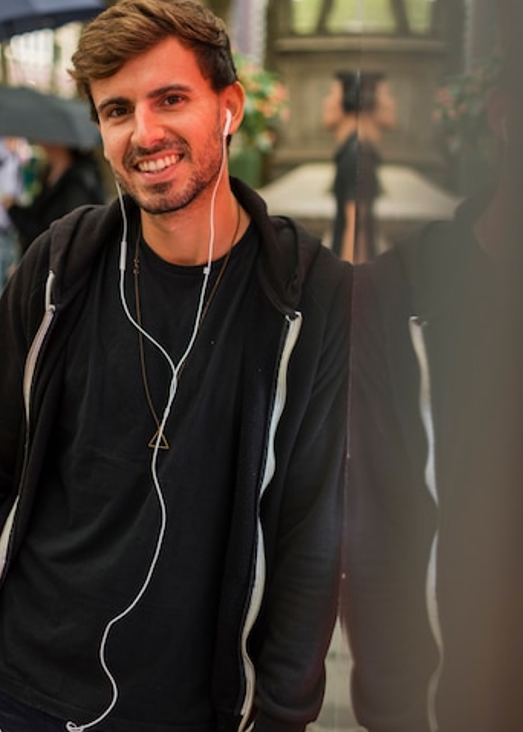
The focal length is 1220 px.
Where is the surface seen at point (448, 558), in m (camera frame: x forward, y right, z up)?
(1.03, 0.16, -0.16)

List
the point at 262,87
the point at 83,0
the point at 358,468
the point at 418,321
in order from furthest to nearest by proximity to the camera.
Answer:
1. the point at 262,87
2. the point at 83,0
3. the point at 358,468
4. the point at 418,321

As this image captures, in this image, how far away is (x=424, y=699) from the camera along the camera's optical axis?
1114 mm

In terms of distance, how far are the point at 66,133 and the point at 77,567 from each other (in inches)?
210

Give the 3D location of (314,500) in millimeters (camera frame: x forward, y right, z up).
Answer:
(1694, 74, -188)

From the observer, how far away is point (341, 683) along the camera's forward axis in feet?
10.6

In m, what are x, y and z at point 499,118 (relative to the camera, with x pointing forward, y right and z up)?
(0.92, 0.18, 0.18)

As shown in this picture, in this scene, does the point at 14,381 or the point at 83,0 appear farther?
the point at 83,0

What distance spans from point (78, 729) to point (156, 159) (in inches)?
33.2

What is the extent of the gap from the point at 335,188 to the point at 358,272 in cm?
716

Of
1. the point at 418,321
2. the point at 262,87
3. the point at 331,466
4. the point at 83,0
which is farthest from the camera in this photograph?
the point at 262,87

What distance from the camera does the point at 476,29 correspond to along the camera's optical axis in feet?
3.09

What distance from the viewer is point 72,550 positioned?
5.89 feet

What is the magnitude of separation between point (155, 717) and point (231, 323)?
585 mm

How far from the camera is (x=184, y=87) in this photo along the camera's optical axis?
175 centimetres

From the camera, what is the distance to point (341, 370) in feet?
5.57

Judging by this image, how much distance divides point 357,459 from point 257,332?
1.55 feet

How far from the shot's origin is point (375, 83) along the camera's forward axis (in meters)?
1.10

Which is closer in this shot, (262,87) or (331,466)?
(331,466)

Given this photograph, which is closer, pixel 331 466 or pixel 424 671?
pixel 424 671

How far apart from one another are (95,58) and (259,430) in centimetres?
58

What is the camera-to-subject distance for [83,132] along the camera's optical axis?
6.93m

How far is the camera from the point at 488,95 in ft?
3.05
